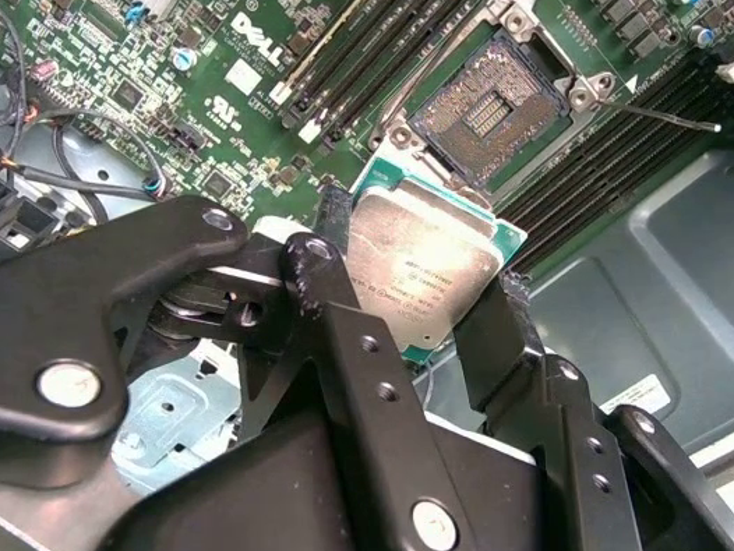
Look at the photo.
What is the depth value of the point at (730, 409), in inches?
7.0in

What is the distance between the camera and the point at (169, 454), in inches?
11.0in

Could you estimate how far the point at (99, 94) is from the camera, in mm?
269mm

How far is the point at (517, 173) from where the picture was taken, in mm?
278mm

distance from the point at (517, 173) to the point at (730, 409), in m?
0.146m

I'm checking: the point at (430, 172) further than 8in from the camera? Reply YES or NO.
YES

